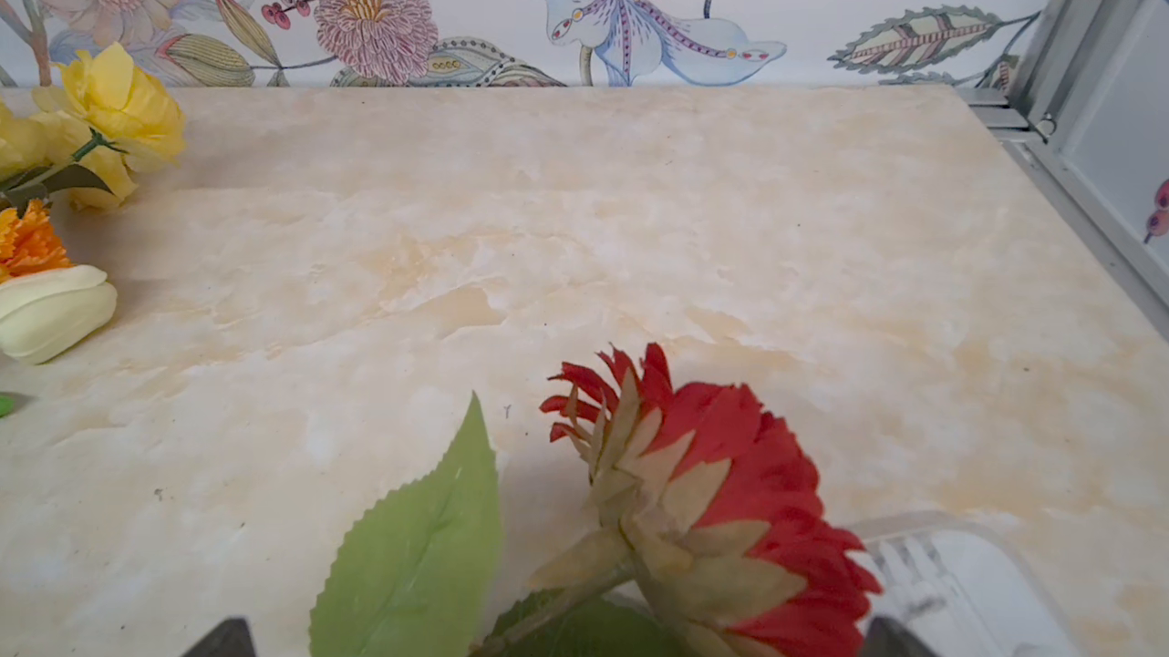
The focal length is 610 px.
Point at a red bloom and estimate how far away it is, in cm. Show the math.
Position in the image: (698, 467)
Edge pixels: (657, 613), (766, 412)
Apparent size = sqrt((766 - 657)^2 + (613 - 412)^2) = 229 px
True size: about 5.0 cm
Depth = focal length * true size / apparent size = 610 * 5.0 / 229 = 13.3 cm
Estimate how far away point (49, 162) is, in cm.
28.0
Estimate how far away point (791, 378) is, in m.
0.240
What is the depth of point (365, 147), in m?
0.376
